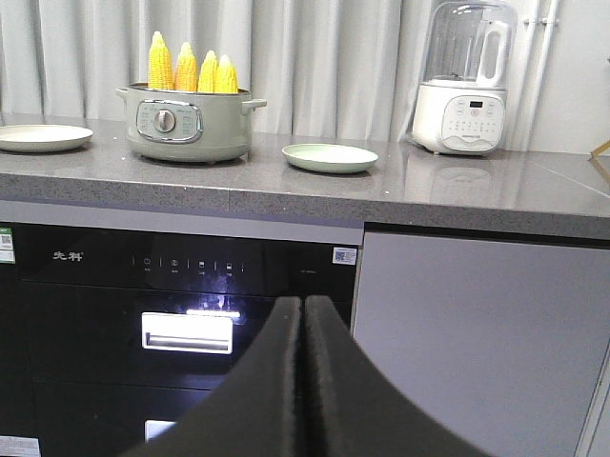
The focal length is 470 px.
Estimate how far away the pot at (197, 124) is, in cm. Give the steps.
Real size ≈ 23.5 cm
Edge pixels: (126, 119), (250, 128)
Size in the image = √((250 - 126)² + (128 - 119)²) = 124 px
Distance from the camera = focal length · real size / size in the image = 470 · 23.5 / 124 = 89.1 cm
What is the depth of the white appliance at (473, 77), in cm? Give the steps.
Real size ≈ 21.0 cm
Edge pixels: (424, 72), (504, 81)
Size in the image = √((504 - 424)² + (81 - 72)²) = 81 px
Distance from the camera = focal length · real size / size in the image = 470 · 21.0 / 81 = 121.9 cm
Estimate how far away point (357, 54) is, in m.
1.331
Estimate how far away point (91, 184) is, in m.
0.777
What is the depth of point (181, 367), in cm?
90.7
